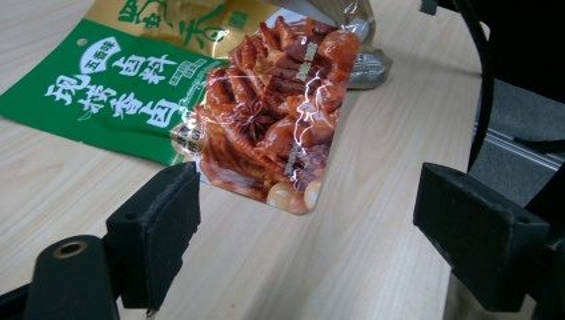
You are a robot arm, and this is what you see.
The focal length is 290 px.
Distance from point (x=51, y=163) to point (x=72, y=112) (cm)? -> 4cm.
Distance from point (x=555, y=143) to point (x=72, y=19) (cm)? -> 150cm.
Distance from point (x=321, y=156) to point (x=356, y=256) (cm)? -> 7cm.
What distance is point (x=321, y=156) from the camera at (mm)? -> 199mm.
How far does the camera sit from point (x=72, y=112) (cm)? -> 20cm.
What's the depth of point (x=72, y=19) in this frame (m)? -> 0.28m.
